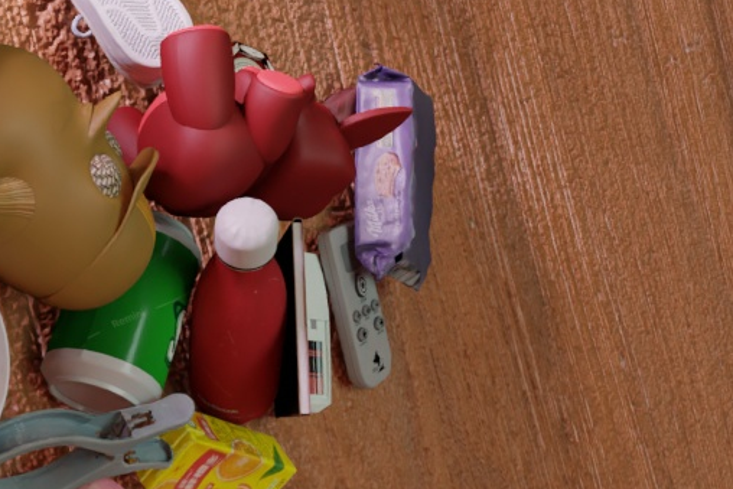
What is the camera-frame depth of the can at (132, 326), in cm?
96.4
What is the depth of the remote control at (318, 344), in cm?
116.9
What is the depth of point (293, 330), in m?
1.046
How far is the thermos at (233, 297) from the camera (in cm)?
97.7
